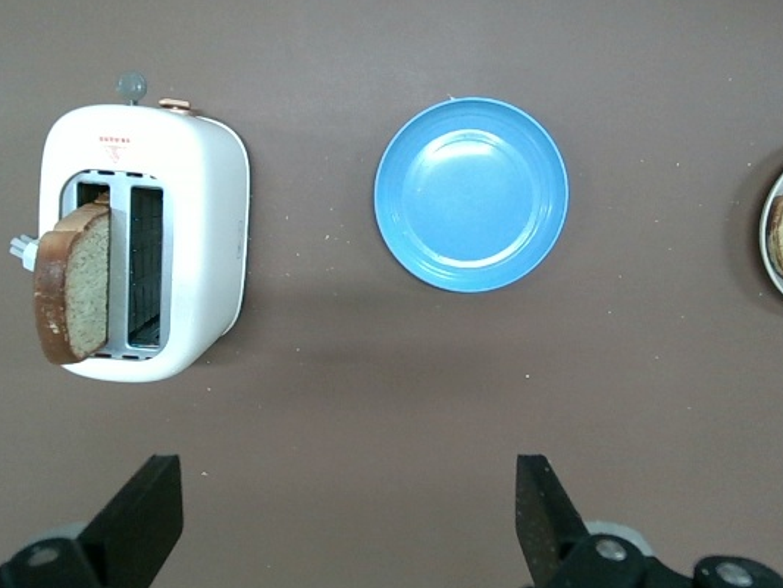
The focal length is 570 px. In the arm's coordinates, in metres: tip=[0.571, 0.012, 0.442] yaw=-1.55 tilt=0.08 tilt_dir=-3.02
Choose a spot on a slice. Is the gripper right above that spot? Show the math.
Slice: at (69, 278)
Spot straight below the gripper: (374, 240)
Error right in the image ≈ -0.201 m
Error up in the image ≈ 0.012 m, after correcting for the viewing angle (in raw pixels, the point is below the landing spot)
Image right, in the arm's axes = (cos(yaw), sin(yaw)) = (cos(-1.55), sin(-1.55)) = (0.021, -1.000)
Image up, in the arm's axes = (-sin(yaw), cos(yaw)) = (1.000, 0.021)
Move = error right × image right + error up × image up = -0.201 × (0.021, -1.000) + 0.012 × (1.000, 0.021) = (0.008, 0.201) m
New position = tip + move = (0.571, 0.012) + (0.008, 0.201) = (0.579, 0.213) m
Distance to move = √(0.008² + 0.201²) = 0.201 m
Lined up (within 0.02 m)? 0.201 ≥ 0.02, so no
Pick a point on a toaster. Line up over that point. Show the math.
Toaster: at (171, 171)
Spot straight below the gripper: (374, 240)
Error right in the image ≈ -0.151 m
Error up in the image ≈ 0.081 m
Image right, in the arm's axes = (cos(yaw), sin(yaw)) = (cos(-1.55), sin(-1.55)) = (0.021, -1.000)
Image up, in the arm's axes = (-sin(yaw), cos(yaw)) = (1.000, 0.021)
Move = error right × image right + error up × image up = -0.151 × (0.021, -1.000) + 0.081 × (1.000, 0.021) = (0.078, 0.153) m
New position = tip + move = (0.571, 0.012) + (0.078, 0.153) = (0.649, 0.165) m
Distance to move = √(0.078² + 0.153²) = 0.172 m
Lined up to begin with (within 0.02 m)? 0.172 ≥ 0.02, so no
